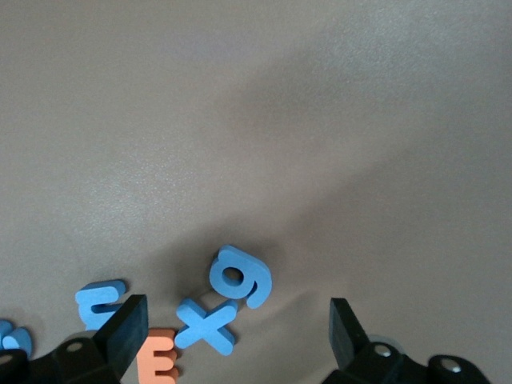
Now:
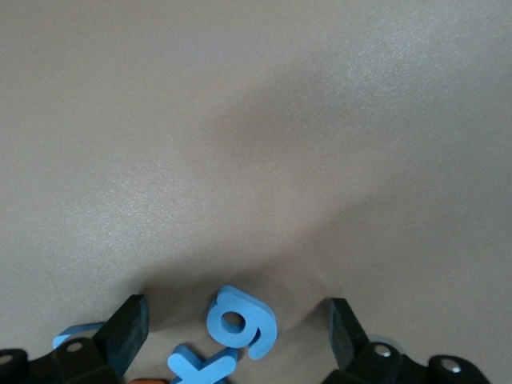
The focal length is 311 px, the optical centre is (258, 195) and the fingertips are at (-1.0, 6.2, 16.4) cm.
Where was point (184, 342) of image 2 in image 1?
[190, 294]
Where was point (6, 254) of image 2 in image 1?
[29, 220]
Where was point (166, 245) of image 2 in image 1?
[171, 210]
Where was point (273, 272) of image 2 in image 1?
[268, 232]
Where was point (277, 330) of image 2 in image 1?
[271, 283]
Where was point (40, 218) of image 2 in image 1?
[57, 187]
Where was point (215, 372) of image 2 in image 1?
[218, 320]
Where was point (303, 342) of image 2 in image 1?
[296, 294]
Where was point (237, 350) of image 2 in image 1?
[236, 301]
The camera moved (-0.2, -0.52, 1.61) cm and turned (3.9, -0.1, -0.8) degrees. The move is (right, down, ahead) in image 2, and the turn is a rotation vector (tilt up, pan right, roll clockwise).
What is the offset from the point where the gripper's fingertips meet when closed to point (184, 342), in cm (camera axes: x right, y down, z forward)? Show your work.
Match in image 1: (190, 294)
Lens distortion: small
With the camera's turn undone = (190, 294) rotated by (-3.9, 0.1, 0.8) degrees = (187, 317)
Disparity in y = 317 - 342 = -25 px
Pixels from centre = 317 - 195 = 122 px
Depth = (focal length * move down - pixels from centre * move ahead) / disparity = (311 * (-0.52) - 122 * 1.61) / (-25) = (-161.72 - 196.42) / (-25) = -358.14 / (-25) = 14.3 cm
Right of the camera = (x - centre x) * depth / focal length = (184 - 258) * 14.3 / 311 = -3.4 cm
Down from the camera = (y - centre y) * depth / focal length = (342 - 195) * 14.3 / 311 = 6.8 cm
From the fingertips = (right, down, depth) - fingertips = (-3.4, 6.8, 14.3) - (-1.0, 6.2, 16.4) = (-2.4, 0.6, -2.1) cm
If I closed now, would that point be between the fingertips? maybe
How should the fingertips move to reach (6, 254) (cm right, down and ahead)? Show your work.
Match in image 1: (29, 220)
Lens distortion: small
With the camera's turn undone = (29, 220) rotated by (-3.9, 0.1, 0.8) degrees = (28, 238)
Disparity in x = 28 - 6 = 22 px
Pixels from centre = 28 - 258 = -230 px
Depth = (focal length * move right - pixels from centre * move ahead) / disparity = (311 * (-0.2) - (-230) * 1.61) / 22 = (-62.2 - (-370.3)) / 22 = 308.1 / 22 = 14.0 cm
Right of the camera ~ -11.5 cm
Down from the camera ~ 2.7 cm
From the fingertips = (right, down, depth) - fingertips = (-11.5, 2.7, 14.0) - (-1.0, 6.2, 16.4) = (-10.5, -3.5, -2.4) cm
If I closed now, would that point be between the fingertips? no
